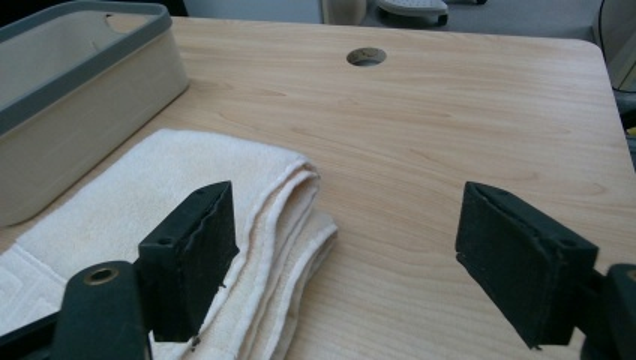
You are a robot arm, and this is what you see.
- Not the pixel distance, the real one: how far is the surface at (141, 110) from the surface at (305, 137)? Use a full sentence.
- The segment joining the surface at (141, 110) and the surface at (305, 137) has a length of 18.1 centimeters.
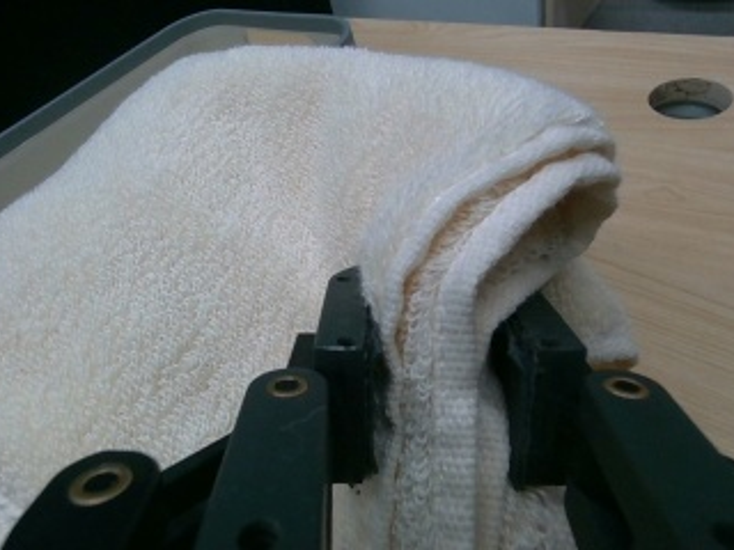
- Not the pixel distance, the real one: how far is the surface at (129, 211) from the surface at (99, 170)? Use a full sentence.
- The segment joining the surface at (129, 211) and the surface at (99, 170) has a length of 2.4 centimeters.
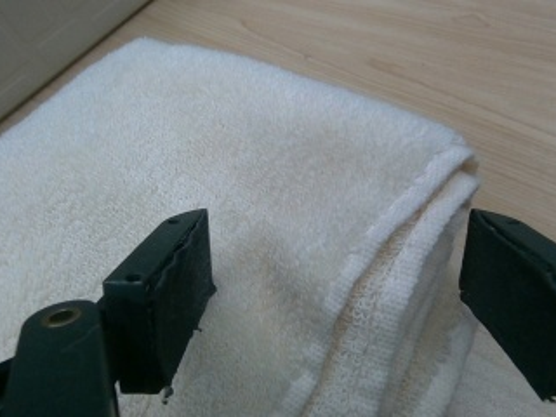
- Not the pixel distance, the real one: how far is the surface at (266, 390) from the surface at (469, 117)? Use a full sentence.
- The segment joining the surface at (266, 390) and the surface at (469, 117) has a length of 15.6 centimeters.
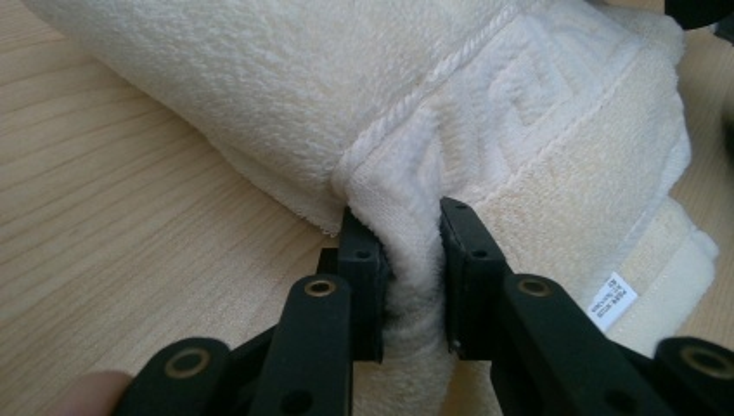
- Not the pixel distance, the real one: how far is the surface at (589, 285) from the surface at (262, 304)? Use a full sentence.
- The segment joining the surface at (589, 285) and the surface at (262, 304) has a length of 9.3 centimeters.
